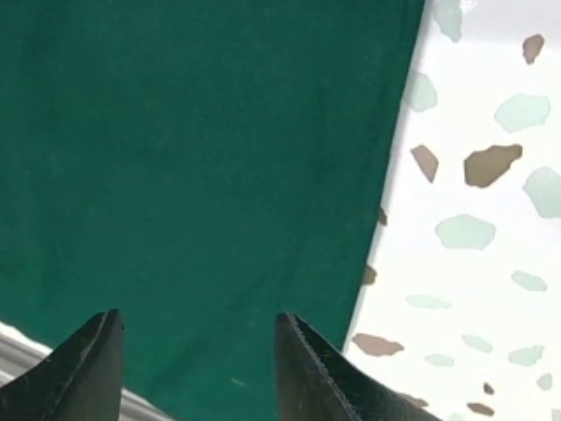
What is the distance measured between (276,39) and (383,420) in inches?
6.45

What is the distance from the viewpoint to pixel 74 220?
0.318 metres

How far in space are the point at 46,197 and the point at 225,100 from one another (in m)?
0.118

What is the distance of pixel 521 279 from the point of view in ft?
0.797

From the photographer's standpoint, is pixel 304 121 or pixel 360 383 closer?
pixel 360 383

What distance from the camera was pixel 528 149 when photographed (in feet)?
0.713

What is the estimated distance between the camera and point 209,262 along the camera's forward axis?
0.971 ft

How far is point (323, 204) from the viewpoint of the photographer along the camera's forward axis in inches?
10.06

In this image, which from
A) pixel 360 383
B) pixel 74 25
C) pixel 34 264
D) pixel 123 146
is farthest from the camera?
pixel 34 264

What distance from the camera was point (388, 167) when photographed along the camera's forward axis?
0.786 feet

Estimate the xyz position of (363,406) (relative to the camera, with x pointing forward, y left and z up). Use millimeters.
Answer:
(92, -11, -26)

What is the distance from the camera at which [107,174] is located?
292 millimetres

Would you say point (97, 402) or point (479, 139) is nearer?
point (97, 402)

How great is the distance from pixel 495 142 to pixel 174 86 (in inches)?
4.44

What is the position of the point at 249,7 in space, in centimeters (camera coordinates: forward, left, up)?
(22.6, 1.0, 6.5)

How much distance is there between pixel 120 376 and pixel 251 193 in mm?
135

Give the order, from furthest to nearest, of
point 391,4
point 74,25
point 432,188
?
point 74,25 > point 432,188 > point 391,4

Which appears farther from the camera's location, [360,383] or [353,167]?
[353,167]

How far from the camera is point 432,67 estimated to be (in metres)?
0.215

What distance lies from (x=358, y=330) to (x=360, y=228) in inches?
2.08

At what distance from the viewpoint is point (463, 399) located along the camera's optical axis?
28.3 centimetres

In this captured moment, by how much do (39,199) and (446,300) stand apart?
190 mm

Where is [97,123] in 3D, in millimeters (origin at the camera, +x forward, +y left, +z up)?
(279, 76, 36)
